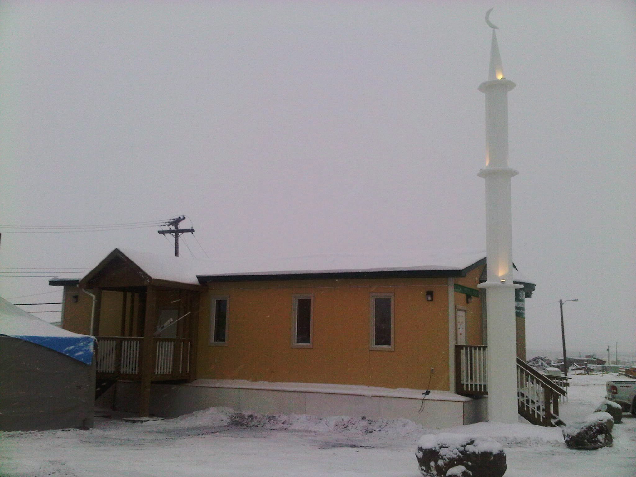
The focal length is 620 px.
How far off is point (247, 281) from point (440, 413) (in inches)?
246

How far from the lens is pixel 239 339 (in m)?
16.6

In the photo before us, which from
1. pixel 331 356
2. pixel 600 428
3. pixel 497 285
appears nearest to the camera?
pixel 600 428

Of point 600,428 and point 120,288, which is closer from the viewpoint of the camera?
point 600,428

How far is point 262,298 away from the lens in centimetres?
1648

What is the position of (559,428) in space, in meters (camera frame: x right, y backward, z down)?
(4.95, -12.64, 3.89)

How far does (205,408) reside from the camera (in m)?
16.1

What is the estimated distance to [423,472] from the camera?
27.2 ft

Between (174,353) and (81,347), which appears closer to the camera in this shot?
(81,347)

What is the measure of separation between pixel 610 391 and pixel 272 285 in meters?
9.62

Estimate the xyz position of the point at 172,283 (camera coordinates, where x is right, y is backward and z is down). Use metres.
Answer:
(-3.70, -15.73, 1.15)

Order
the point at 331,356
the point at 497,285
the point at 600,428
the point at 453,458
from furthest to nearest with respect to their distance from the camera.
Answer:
the point at 331,356, the point at 497,285, the point at 600,428, the point at 453,458

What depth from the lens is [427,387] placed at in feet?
46.1

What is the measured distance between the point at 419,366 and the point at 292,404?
10.6ft

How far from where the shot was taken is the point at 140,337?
15.4 meters

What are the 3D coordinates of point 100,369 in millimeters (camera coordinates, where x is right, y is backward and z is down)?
(-5608, -15891, 3378)

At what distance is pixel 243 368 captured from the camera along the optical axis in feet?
53.8

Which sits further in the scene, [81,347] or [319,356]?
[319,356]

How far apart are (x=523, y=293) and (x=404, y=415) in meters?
6.81

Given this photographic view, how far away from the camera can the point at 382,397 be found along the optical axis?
1402 cm

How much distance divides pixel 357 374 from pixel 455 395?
2477 millimetres

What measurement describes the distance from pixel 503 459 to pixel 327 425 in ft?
21.0

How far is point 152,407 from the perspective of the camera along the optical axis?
16.8 metres
